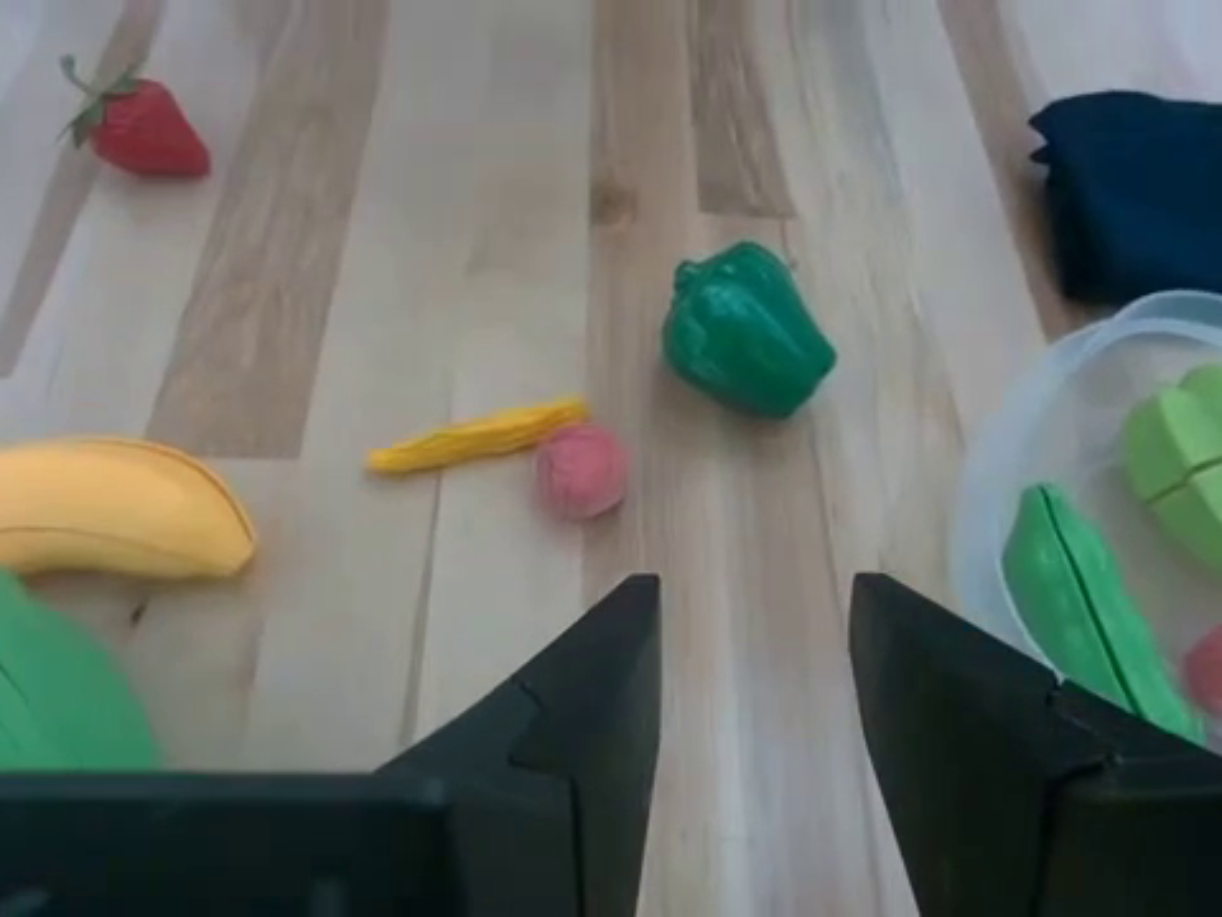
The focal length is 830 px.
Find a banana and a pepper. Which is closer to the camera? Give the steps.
Banana: pixel (57, 505), depth ≈ 20.6 cm
Pepper: pixel (747, 347), depth ≈ 25.3 cm
Comparison: 20.6 < 25.3
Closer: banana
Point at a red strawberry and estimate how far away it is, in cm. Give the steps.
Location: (131, 123)
Edges: (127, 170), (141, 79)
Size in pixels = √((141 - 127)² + (170 - 79)²) = 92 px
Real size ≈ 3.1 cm
Depth = focal length · real size / size in pixels = 830 · 3.1 / 92 = 28.0 cm
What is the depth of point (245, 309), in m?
0.276
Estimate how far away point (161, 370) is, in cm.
26.1
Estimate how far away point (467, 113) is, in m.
0.337
